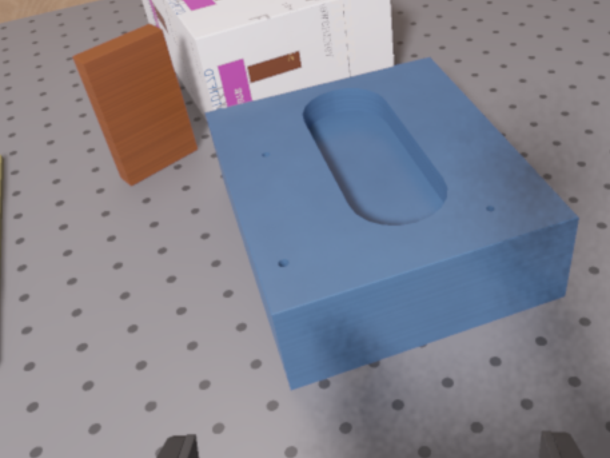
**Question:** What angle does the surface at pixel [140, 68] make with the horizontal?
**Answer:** 90°

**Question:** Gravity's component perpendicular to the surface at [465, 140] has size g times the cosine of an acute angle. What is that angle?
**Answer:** 0°

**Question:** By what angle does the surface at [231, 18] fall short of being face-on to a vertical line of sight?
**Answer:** 0°

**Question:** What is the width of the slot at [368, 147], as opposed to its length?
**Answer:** 5 centimeters

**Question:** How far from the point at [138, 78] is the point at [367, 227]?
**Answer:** 20 centimeters

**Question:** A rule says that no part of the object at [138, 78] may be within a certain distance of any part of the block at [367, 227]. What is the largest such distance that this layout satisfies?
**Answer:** 5 centimeters

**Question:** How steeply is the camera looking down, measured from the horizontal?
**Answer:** 42°

